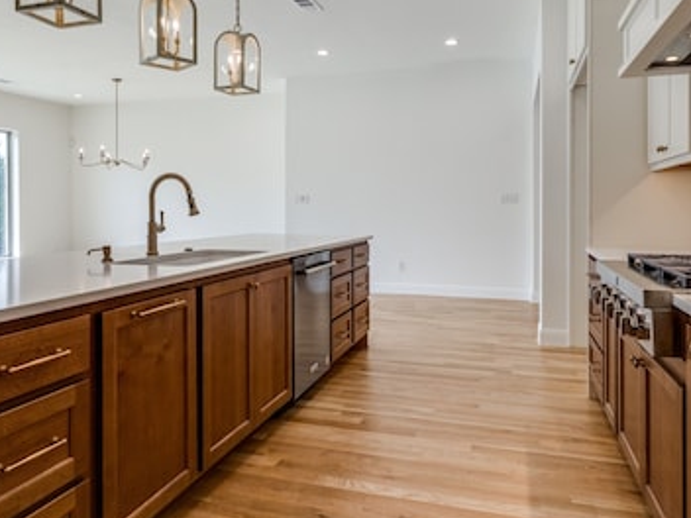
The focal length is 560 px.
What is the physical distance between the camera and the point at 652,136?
296cm

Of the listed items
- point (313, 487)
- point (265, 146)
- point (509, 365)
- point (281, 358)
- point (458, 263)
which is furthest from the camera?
point (265, 146)

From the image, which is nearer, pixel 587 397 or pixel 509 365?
pixel 587 397

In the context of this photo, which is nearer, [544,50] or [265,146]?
[544,50]

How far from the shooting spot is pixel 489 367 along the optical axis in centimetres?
387

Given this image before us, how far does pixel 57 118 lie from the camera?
9031 millimetres

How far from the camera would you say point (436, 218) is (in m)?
6.93

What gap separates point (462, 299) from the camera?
666 centimetres

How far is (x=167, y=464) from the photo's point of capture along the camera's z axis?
1.96 m

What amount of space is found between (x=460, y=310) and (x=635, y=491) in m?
3.69

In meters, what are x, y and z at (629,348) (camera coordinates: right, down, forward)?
(1.05, 0.32, 2.10)

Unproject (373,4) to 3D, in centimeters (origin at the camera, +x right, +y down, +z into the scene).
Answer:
(24, -217, 458)

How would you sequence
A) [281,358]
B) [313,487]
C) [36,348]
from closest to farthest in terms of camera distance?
[36,348] → [313,487] → [281,358]

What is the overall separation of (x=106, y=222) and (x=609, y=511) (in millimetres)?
8859

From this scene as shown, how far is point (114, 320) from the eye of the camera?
5.39 ft

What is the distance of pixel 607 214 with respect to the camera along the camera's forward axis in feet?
10.2

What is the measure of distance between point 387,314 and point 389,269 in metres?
1.53

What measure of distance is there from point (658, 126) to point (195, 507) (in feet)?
9.12

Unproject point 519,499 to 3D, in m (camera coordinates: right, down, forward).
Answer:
(0.66, 0.90, 2.19)

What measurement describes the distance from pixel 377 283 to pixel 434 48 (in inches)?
116

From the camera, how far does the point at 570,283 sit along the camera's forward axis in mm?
4180

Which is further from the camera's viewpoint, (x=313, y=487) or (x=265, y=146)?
(x=265, y=146)

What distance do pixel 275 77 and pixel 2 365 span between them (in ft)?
21.5
